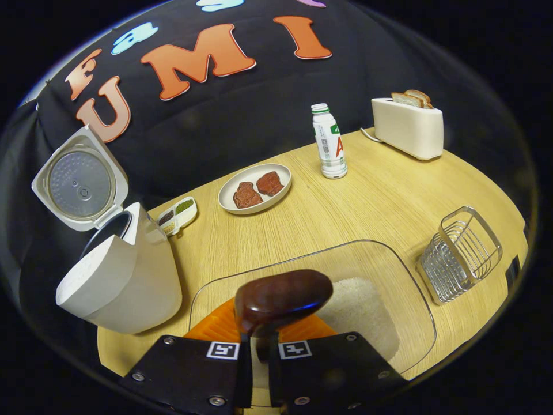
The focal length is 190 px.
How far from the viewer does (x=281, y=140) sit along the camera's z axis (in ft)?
2.251

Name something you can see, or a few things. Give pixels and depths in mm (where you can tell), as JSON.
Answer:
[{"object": "toaster", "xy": [408, 124]}, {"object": "bottle", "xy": [329, 140], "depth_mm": 366}, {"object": "clear glass dish", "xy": [405, 276]}, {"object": "wire chopstick holder", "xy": [460, 253]}, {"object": "wooden spoon", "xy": [282, 298]}, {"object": "rice cooker", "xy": [117, 276], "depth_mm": 148}]

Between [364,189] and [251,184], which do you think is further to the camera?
[251,184]

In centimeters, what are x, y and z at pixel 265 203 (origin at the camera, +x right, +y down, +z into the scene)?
(-2.5, -1.0, 41.8)

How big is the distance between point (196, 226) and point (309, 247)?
325 mm

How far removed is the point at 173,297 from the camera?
0.770 feet

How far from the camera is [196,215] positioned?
51.5 centimetres

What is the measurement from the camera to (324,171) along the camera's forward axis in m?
0.441

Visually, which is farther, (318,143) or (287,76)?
(287,76)

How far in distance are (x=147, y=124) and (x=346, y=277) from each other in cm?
81.5

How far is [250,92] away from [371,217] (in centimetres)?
58.8

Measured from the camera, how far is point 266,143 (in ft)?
2.245

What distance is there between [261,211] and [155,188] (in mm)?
613

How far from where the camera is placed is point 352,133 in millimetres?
626

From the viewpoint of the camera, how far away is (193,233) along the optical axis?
45.1cm

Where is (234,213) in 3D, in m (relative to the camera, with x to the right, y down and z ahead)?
(-0.101, 0.017, 0.440)

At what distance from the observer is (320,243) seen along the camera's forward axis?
1.009ft

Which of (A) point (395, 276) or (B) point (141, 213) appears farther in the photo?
(B) point (141, 213)
